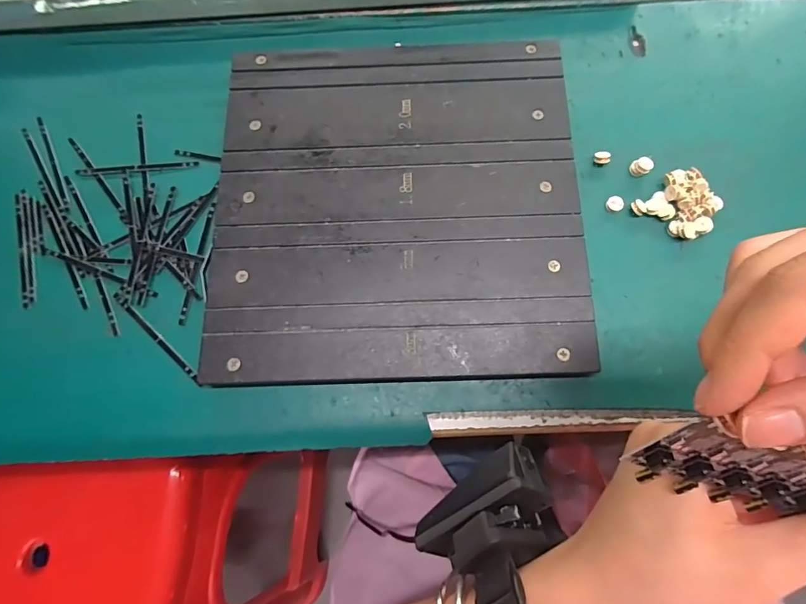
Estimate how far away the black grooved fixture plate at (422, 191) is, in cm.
28.1
